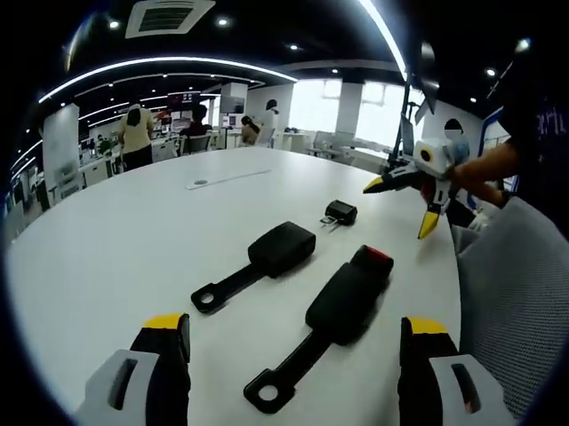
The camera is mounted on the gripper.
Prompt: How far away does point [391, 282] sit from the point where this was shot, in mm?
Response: 212 millimetres

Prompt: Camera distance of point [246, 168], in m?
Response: 0.605 metres

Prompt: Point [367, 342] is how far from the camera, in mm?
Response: 142 millimetres

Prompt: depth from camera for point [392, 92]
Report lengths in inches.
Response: 123.8 inches

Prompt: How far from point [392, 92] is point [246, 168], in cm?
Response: 465.9 centimetres

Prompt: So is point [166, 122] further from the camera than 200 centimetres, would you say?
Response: Yep

